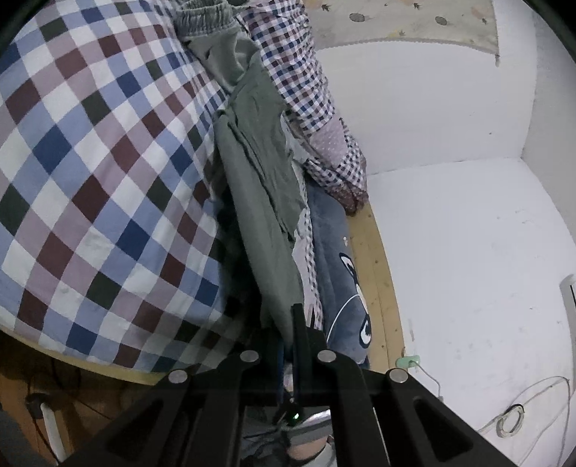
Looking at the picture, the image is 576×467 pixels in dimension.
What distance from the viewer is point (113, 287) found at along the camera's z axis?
136 millimetres

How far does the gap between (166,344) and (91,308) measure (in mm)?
87

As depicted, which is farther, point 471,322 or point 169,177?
point 471,322

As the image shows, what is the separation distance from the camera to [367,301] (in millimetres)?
1160

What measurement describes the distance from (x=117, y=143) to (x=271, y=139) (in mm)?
484

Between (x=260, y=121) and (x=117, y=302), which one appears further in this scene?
(x=260, y=121)

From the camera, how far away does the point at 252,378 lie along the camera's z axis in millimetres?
72

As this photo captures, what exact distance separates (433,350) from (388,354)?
28.1 cm

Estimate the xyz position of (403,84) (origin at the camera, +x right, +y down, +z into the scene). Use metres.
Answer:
(0.749, -0.991, 1.140)

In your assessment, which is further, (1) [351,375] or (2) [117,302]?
(2) [117,302]

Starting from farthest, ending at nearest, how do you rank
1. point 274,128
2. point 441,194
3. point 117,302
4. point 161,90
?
point 441,194 → point 274,128 → point 161,90 → point 117,302

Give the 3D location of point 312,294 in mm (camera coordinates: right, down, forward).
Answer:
(89, 218, 806)

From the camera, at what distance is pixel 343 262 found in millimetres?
1030

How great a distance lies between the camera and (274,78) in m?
0.77

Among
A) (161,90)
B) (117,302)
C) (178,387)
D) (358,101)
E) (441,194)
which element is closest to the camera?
(178,387)

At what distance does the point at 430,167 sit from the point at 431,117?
48.2 centimetres

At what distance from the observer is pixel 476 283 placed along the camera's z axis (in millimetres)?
1041

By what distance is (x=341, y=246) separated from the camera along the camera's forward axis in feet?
3.67

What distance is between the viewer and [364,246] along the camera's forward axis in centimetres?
136.6

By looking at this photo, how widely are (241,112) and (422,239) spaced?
4.507ft

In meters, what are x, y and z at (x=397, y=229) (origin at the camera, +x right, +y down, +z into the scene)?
(0.731, -0.036, 1.432)

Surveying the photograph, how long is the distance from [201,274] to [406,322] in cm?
121.7

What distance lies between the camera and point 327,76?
1.15m
